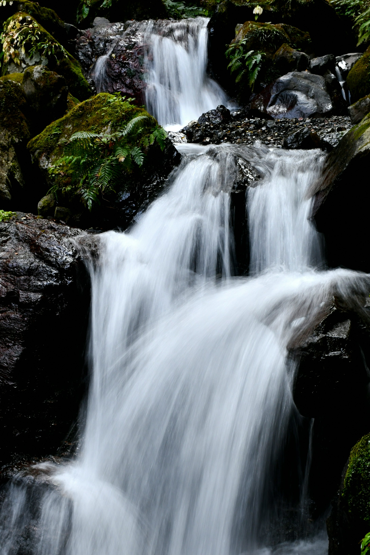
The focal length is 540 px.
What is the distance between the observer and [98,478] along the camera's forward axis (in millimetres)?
3992

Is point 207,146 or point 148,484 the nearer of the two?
point 148,484

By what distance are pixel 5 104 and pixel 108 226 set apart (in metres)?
1.88

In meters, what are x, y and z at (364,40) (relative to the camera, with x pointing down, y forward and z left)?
(-3.72, 8.95, -2.84)

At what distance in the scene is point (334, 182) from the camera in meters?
5.30

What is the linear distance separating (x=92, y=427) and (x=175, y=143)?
16.8ft

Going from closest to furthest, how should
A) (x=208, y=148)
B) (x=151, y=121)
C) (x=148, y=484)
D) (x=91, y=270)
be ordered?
(x=148, y=484) → (x=91, y=270) → (x=151, y=121) → (x=208, y=148)

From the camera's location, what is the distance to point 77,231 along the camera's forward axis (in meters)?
5.31

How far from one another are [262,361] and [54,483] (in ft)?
5.88

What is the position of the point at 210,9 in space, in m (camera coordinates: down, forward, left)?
(-5.92, 12.61, -0.57)

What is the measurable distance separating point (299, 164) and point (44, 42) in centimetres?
439

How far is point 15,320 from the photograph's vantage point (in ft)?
13.6

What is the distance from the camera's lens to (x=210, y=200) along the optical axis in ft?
20.0

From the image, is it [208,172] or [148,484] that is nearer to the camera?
[148,484]

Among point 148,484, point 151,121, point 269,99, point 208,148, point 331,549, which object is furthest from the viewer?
point 269,99

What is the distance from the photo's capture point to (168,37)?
34.8ft

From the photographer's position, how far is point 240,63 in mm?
9804

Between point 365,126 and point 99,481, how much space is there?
4069mm

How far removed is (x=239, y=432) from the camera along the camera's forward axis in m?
3.95

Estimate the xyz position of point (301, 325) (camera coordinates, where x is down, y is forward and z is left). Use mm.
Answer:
(359, 3966, -863)

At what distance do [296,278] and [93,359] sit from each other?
205 cm

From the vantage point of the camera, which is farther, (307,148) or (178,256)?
(307,148)

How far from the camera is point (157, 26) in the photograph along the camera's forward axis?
35.7 ft
